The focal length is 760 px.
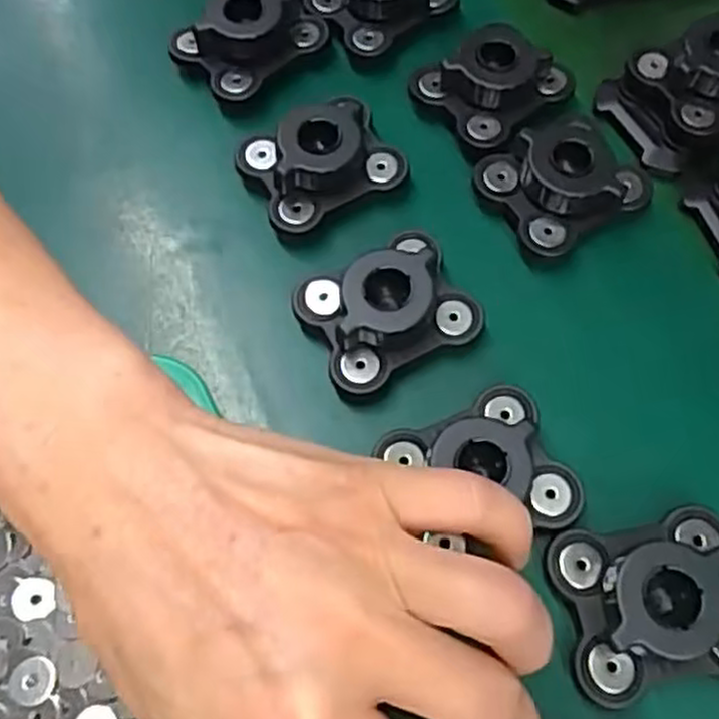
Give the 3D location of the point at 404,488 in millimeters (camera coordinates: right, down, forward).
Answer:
(12, 33, 198)

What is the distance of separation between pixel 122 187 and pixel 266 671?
2.211ft

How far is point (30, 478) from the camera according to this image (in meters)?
0.189

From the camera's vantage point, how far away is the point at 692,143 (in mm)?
306

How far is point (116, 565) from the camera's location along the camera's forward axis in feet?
0.608

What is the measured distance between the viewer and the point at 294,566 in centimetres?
18.2

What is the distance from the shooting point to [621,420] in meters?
0.306

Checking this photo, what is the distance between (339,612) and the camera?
17.6 cm

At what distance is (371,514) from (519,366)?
0.410ft

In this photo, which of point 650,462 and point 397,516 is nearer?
point 397,516

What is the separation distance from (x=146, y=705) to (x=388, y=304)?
139 mm

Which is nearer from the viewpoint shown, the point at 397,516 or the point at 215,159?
the point at 397,516

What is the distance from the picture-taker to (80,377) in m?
0.194

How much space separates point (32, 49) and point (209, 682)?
0.634m

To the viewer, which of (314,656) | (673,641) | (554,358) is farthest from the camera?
(554,358)

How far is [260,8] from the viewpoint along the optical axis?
311 millimetres

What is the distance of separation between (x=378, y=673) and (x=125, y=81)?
62.5 cm

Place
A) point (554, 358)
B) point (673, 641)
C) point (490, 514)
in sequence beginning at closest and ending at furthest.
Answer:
point (490, 514)
point (673, 641)
point (554, 358)

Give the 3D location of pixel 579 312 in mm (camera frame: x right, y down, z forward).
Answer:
(87, -19, 296)

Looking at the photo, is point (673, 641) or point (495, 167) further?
point (495, 167)

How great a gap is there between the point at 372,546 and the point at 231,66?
223 millimetres

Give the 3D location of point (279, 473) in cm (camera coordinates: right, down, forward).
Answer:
(-2.0, 2.9, 19.8)

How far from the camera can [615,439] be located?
307 mm
